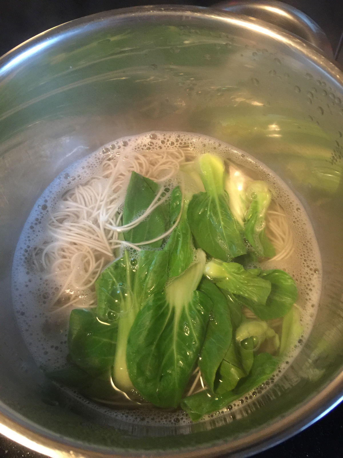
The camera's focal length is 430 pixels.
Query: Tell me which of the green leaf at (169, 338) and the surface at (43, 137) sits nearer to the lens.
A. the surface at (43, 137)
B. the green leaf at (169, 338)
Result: B. the green leaf at (169, 338)
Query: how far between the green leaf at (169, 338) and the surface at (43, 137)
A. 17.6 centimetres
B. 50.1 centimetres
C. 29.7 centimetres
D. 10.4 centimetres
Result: A. 17.6 centimetres
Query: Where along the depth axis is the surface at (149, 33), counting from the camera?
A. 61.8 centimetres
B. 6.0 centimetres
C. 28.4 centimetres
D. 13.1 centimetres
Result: C. 28.4 centimetres
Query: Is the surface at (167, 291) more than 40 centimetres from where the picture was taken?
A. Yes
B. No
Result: B. No
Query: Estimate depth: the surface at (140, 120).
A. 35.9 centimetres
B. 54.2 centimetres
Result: A. 35.9 centimetres
